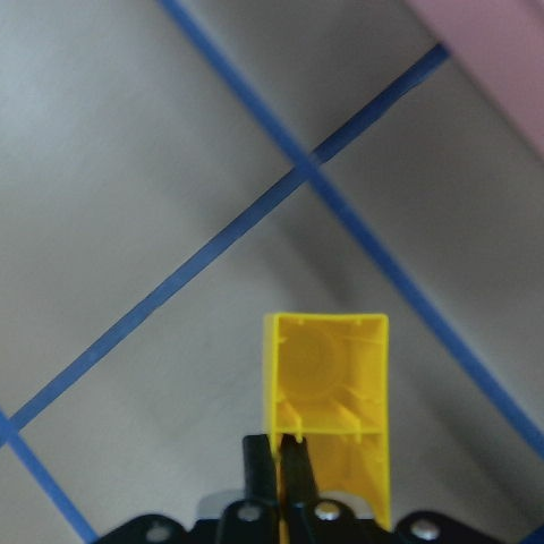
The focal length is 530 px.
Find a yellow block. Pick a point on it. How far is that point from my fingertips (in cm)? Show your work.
Where the fingertips would meet: pixel (279, 462), depth ~ 16.0 cm
Yellow block: pixel (324, 362), depth ~ 21.9 cm
Forward = object depth - fingertip depth = 21.9 - 16.0 = 5.9 cm
Right of the fingertips ~ 2.3 cm
Down from the fingertips ~ -2.1 cm
Total distance = sqrt(forward**2 + right**2 + down**2) = sqrt(5.9**2 + 2.3**2 + (-2.1)**2) = 6.7 cm
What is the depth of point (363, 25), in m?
0.292
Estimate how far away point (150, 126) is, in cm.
31.2
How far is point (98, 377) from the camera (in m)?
0.322
